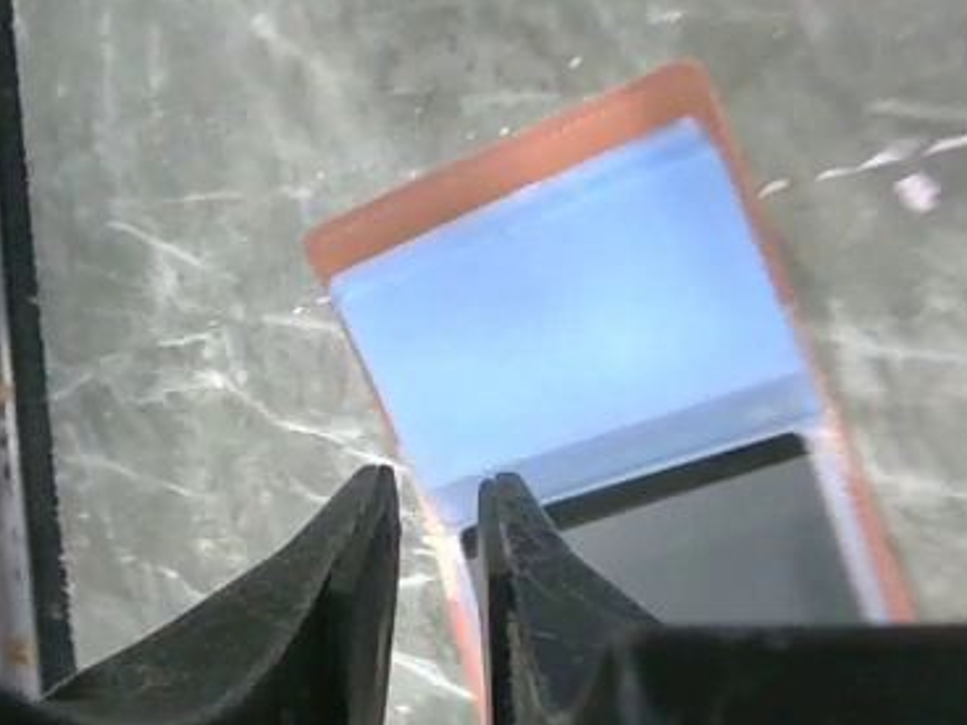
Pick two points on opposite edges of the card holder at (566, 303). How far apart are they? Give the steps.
Actual span ≈ 9.5 cm
Edge pixels: (417, 483), (797, 337)
Span in pixels = √((797 - 417)² + (483 - 337)²) = 407 px
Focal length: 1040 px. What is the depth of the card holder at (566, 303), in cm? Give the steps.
Depth = focal length × actual span / span in pixels = 1040 × 9.5 / 407 = 24.3 cm
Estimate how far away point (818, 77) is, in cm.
24.1
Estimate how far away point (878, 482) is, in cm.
23.0
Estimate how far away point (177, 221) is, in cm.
30.7
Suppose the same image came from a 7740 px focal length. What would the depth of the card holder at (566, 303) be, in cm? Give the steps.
Depth = focal length × actual span / span in pixels = 7740 × 9.5 / 407 = 180.7 cm
